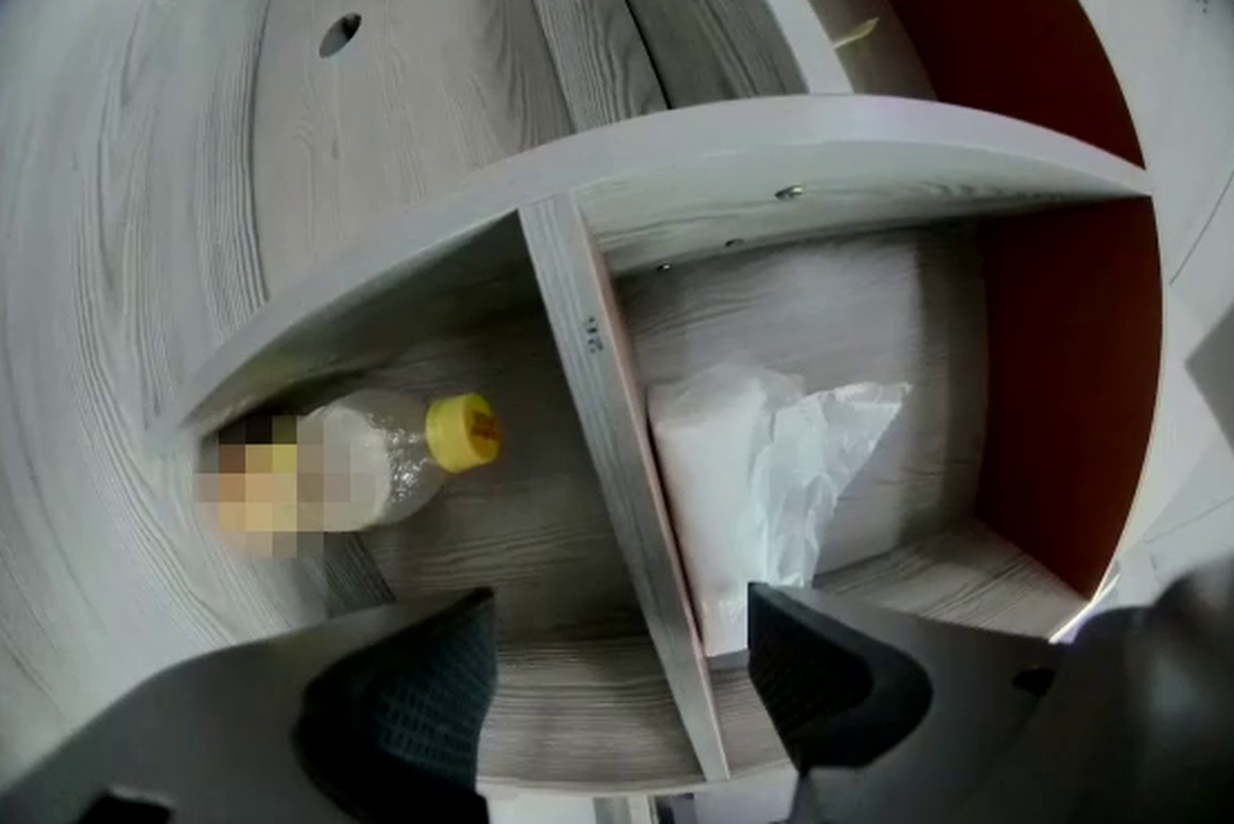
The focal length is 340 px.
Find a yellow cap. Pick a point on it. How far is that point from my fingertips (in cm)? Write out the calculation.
Where the fingertips would meet: pixel (640, 583), depth ~ 11.0 cm
Yellow cap: pixel (463, 432), depth ~ 11.8 cm
Ahead = object depth - fingertip depth = 11.8 - 11.0 = 0.8 cm
Right of the fingertips ~ -6.5 cm
Down from the fingertips ~ -5.2 cm
Distance = sqrt(ahead**2 + right**2 + down**2) = sqrt(0.8**2 + (-6.5)**2 + (-5.2)**2) = 8.4 cm
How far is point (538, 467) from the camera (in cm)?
22.2
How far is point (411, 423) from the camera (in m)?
0.124
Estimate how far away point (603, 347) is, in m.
0.066
